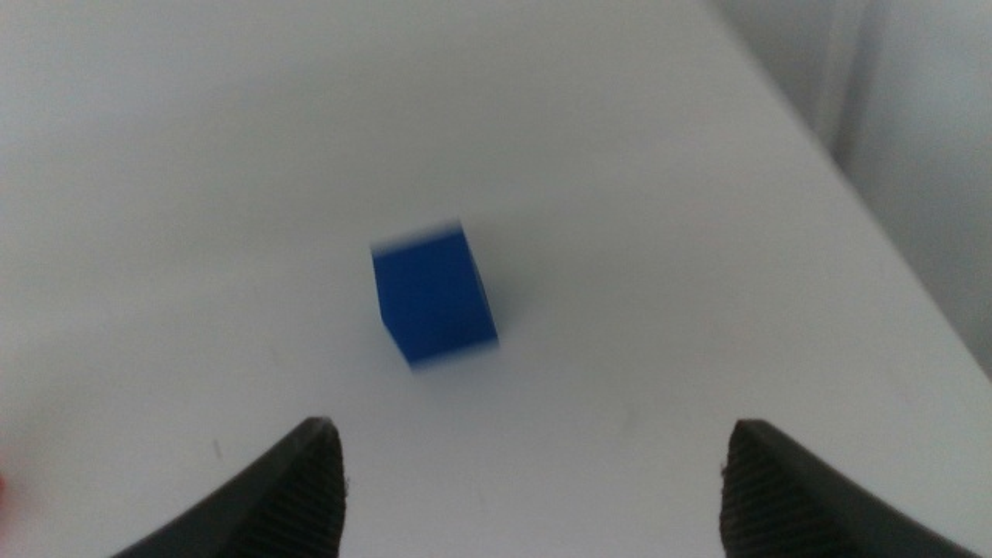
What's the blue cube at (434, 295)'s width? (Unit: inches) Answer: It measures about 2.1 in.
